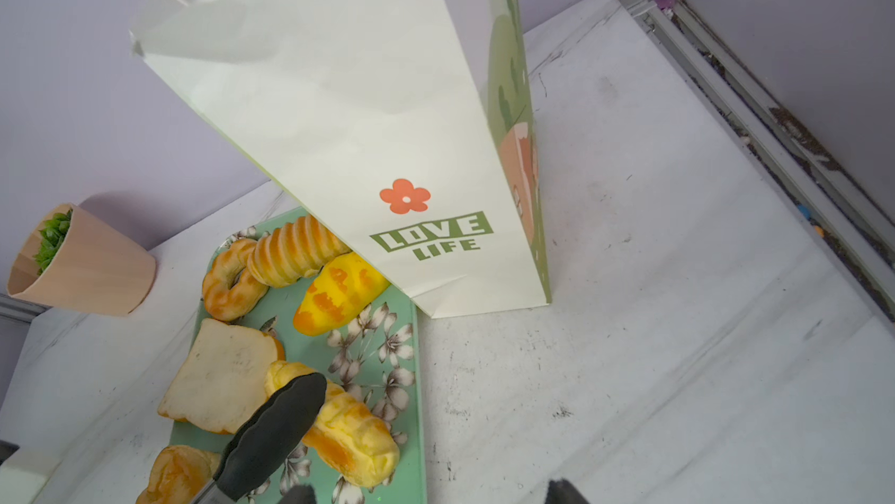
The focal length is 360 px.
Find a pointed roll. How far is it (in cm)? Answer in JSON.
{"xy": [336, 292], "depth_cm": 35.1}
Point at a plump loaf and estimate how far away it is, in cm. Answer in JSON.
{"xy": [354, 435], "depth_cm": 27.1}
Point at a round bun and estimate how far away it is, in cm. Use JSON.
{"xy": [172, 480], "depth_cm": 33.7}
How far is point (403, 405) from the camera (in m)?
0.32
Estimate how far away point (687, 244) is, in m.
0.27
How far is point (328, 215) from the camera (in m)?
0.20
